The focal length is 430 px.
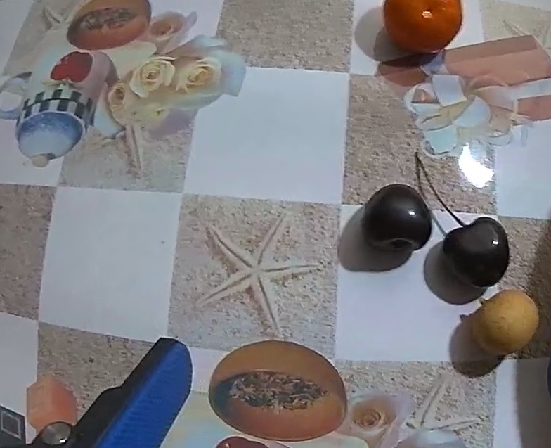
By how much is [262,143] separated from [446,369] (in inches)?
4.75

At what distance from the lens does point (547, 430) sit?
143 mm

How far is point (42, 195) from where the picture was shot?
188 millimetres

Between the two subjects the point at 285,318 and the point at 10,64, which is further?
the point at 10,64

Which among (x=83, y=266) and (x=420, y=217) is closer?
(x=420, y=217)

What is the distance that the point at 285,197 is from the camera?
0.578 ft

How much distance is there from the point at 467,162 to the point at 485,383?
3.74 inches

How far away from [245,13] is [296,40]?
3.2 cm

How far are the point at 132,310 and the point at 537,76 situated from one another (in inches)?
8.62

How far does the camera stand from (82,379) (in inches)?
6.58

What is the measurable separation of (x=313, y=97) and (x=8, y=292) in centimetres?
17.2

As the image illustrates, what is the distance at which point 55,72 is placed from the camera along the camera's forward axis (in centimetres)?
20.2

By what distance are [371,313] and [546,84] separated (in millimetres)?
143

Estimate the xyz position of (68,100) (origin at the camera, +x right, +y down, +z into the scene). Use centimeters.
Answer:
(-10.8, -6.1, 19.7)

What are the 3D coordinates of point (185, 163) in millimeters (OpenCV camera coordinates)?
(-39, -26, 184)

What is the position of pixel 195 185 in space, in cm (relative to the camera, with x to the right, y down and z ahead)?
(-3.4, -1.6, 18.1)

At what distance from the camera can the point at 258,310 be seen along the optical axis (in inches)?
6.58

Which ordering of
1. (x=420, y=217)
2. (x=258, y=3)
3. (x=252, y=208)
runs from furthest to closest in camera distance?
(x=258, y=3)
(x=252, y=208)
(x=420, y=217)

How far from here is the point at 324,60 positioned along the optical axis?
0.189m

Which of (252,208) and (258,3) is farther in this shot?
(258,3)

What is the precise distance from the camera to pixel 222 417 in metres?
0.159

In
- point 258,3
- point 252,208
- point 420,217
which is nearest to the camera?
point 420,217

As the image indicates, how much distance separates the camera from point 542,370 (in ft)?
0.490
